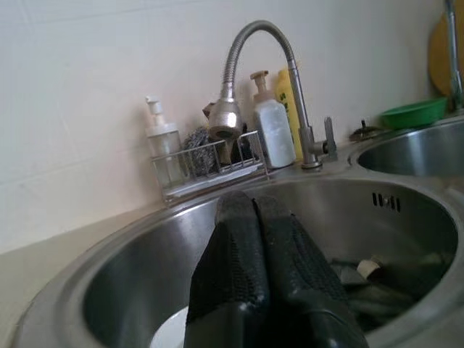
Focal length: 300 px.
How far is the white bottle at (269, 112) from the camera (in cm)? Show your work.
Physical size ≈ 18.8 cm
Endpoints: (260, 71), (282, 166)
Apparent size = √((282 - 260)² + (166 - 71)²) = 98 px
Depth = focal length · physical size / apparent size = 300 · 18.8 / 98 = 57.6 cm
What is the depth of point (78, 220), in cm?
52.3
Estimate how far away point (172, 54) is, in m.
0.549
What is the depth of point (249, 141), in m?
0.559
